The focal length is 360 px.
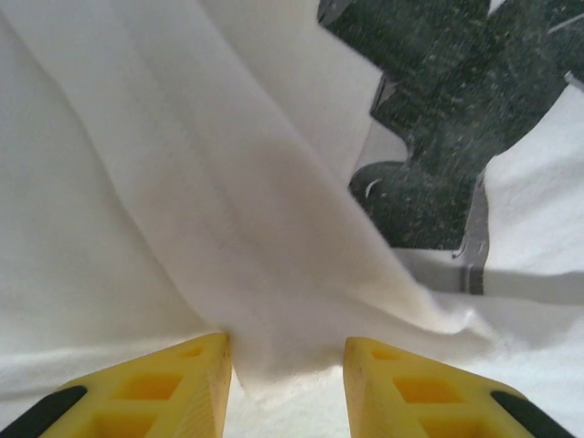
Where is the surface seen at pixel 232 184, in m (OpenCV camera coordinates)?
(-0.017, -0.010, 0.103)

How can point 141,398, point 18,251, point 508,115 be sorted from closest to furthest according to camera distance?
point 141,398
point 18,251
point 508,115

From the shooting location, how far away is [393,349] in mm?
82

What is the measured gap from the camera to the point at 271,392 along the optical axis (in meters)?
0.12

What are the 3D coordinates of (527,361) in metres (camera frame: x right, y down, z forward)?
(0.088, 0.053, 0.134)

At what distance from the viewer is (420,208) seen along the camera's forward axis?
0.12 m

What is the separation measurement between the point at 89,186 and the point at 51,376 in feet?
0.19

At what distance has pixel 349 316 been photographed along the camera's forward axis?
0.382 feet

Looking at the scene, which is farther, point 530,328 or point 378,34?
point 530,328

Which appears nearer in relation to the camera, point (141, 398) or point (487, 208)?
point (141, 398)

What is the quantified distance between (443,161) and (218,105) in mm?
71

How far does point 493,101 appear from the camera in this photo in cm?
11.2

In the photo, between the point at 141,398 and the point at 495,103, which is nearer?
the point at 141,398

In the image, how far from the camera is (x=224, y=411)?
0.09m

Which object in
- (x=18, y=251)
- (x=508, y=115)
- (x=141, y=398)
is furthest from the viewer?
(x=508, y=115)

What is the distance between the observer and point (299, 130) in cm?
10.4

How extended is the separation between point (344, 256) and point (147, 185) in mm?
61

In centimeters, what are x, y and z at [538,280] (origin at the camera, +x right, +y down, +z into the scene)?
(9.1, 2.3, 13.3)

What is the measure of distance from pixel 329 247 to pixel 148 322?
59mm

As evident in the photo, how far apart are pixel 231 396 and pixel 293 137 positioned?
86 mm

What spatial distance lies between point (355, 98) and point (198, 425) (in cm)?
8.9

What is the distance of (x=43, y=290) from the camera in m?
0.10

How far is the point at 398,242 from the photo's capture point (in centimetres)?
11.8
